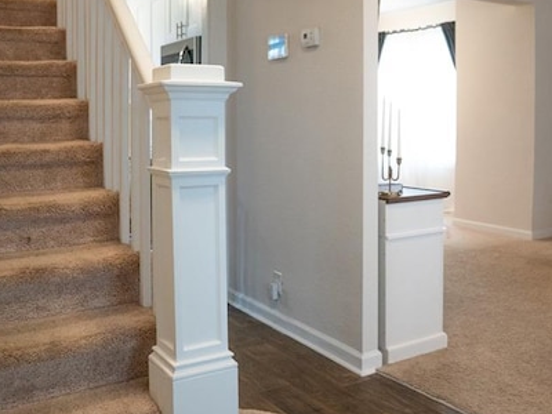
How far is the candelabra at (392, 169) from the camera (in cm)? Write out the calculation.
Endpoints: (390, 147), (390, 197)
True span: about 26.1 cm
Span in pixels = 197 - 147 = 50 px
Focal length: about 620 px
Distance = focal length * true span / span in pixels = 620 * 26.1 / 50 = 323.6 cm
